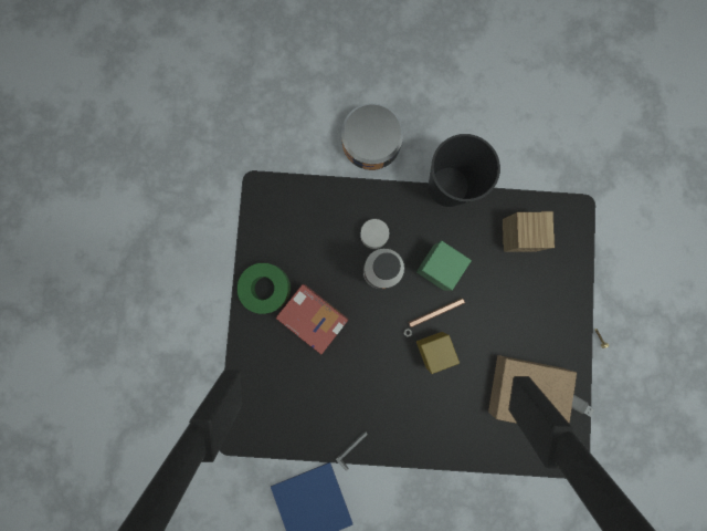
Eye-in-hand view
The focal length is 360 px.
Measure how far the bottle at column 383, row 269 and the cup at column 463, row 170 are from each other. Measure in mm. A rough figure will do. 215
Can you tell how far the box at column 312, row 319 is from the camera, in mm? A rough figure will do. 474
the bottle at column 383, row 269 further from lens than the block at column 443, row 266
(yes/no) no
